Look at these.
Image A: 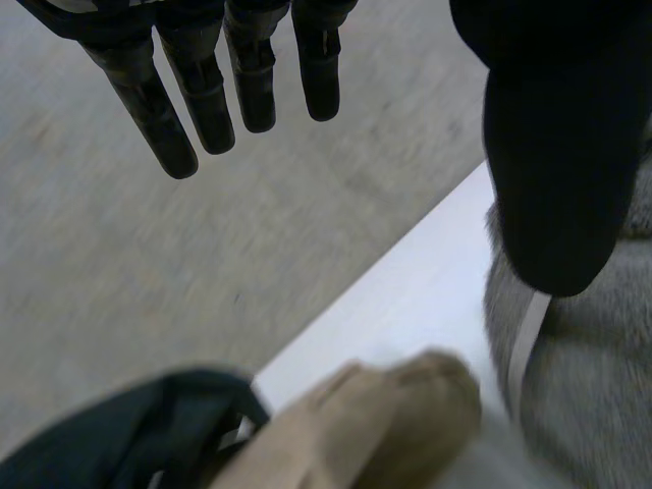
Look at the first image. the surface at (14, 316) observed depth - 469 mm
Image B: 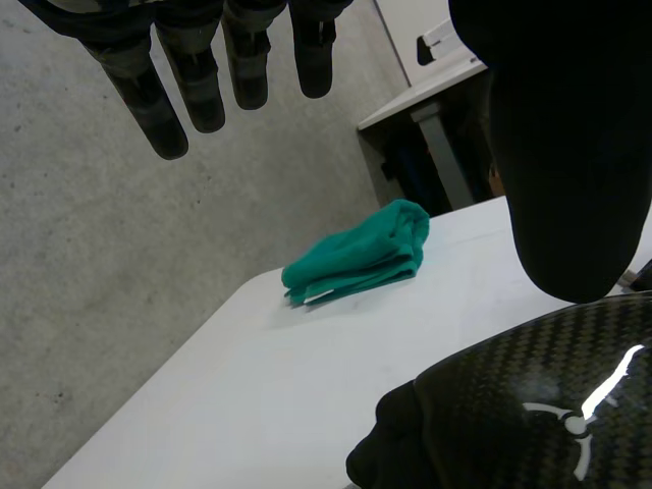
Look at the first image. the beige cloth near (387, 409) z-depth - 192 mm
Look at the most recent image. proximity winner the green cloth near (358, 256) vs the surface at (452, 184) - the green cloth near (358, 256)
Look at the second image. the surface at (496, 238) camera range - 517 mm
